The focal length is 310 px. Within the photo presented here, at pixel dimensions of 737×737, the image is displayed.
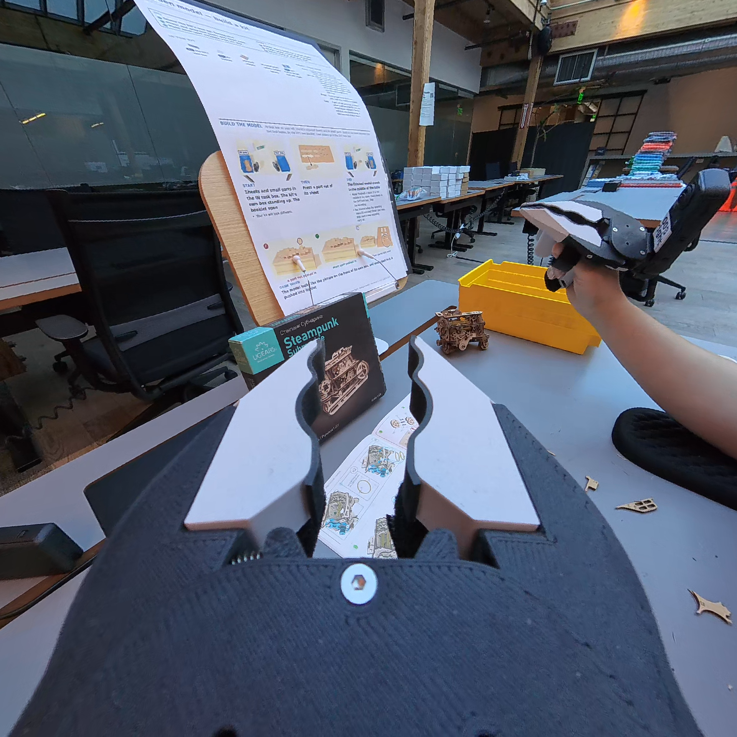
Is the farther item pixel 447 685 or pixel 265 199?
pixel 265 199

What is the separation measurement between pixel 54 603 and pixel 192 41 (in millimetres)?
607

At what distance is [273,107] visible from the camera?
1.320 ft

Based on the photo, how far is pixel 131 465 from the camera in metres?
0.409

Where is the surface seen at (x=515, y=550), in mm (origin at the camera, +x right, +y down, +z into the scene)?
(28, 34, 58)

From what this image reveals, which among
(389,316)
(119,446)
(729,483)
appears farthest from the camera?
(389,316)

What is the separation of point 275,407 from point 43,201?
101.30 inches

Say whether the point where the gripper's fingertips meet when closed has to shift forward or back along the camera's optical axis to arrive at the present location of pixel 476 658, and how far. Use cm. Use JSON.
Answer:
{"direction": "back", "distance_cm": 11.0}

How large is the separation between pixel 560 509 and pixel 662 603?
35.6 cm

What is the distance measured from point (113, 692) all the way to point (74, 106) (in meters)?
4.291

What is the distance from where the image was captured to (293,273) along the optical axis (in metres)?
0.429

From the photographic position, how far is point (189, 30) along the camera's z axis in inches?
14.46

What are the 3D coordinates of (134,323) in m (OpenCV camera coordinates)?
(-0.797, -0.154, 1.053)

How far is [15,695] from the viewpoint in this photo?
234 mm

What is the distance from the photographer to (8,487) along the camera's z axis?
1229mm

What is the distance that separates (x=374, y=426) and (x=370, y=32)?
6.403m

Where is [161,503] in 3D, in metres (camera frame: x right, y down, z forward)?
(-0.045, 0.029, 0.067)

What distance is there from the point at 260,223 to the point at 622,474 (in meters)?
0.554

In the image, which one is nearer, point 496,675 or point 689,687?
point 496,675

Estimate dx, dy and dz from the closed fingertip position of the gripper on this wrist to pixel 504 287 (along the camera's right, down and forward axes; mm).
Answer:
(362, -201, 666)

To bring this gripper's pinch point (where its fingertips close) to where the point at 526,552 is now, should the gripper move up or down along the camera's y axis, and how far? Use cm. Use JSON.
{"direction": "down", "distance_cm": 4.9}

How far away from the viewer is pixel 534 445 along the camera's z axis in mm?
80

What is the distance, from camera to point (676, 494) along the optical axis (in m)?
0.363

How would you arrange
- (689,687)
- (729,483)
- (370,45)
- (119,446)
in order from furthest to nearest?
(370,45) > (119,446) > (729,483) > (689,687)

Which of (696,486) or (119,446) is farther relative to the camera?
(119,446)

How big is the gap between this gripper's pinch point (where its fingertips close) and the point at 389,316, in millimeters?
641

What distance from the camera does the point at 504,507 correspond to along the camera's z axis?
2.57 inches
